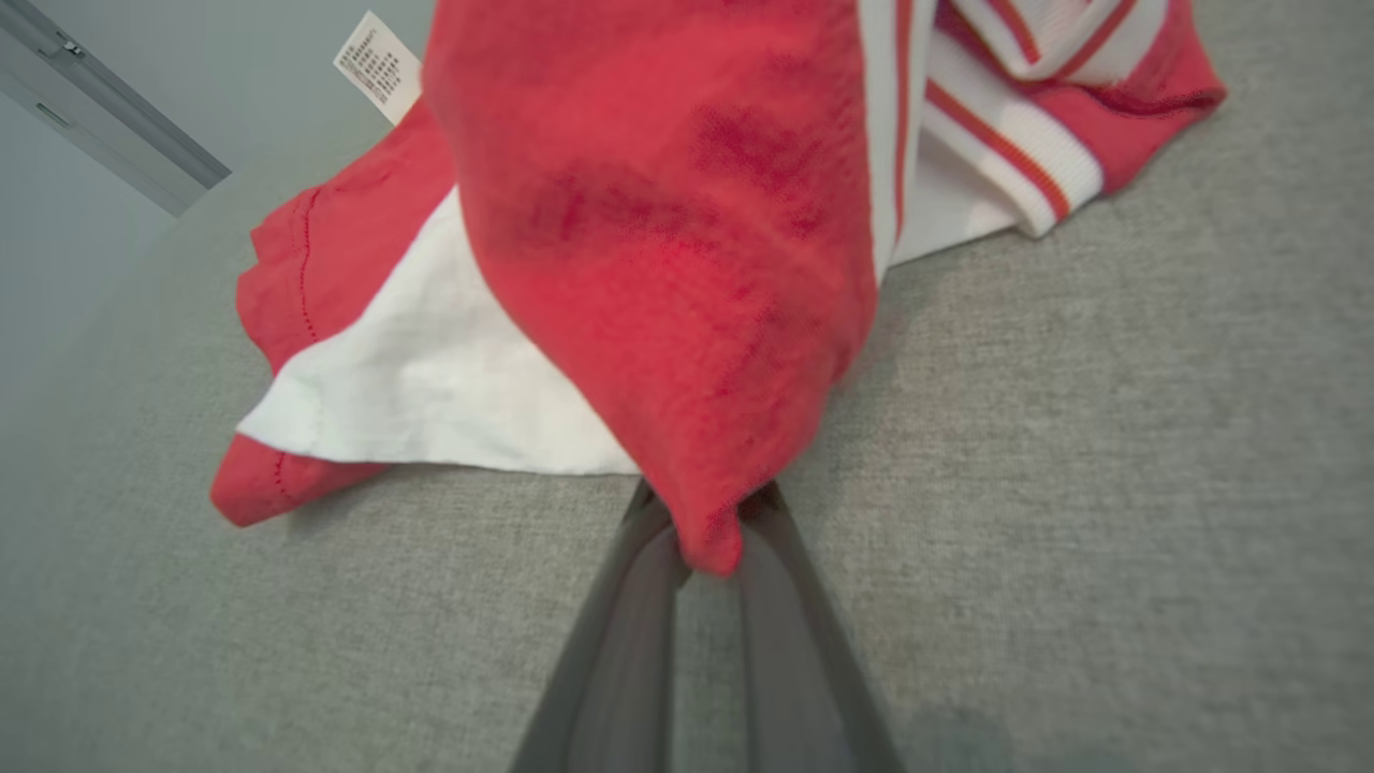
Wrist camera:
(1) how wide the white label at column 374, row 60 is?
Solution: Approximately 0.033 m.
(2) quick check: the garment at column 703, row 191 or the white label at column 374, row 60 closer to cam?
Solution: The garment.
